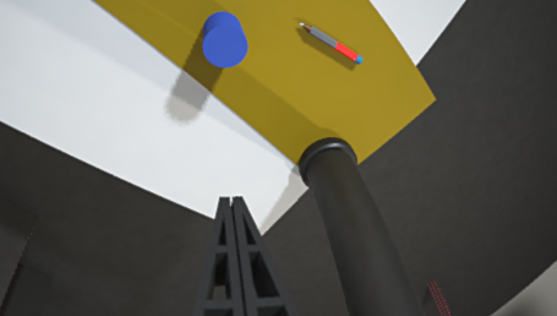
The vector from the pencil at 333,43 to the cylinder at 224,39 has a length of 6 inches.
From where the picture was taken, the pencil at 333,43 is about 17 inches away.
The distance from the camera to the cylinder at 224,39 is 13 inches.
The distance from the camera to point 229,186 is 21 inches.
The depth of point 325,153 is 20 inches.
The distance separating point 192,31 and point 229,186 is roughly 10 inches.
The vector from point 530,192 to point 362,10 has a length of 104 inches.
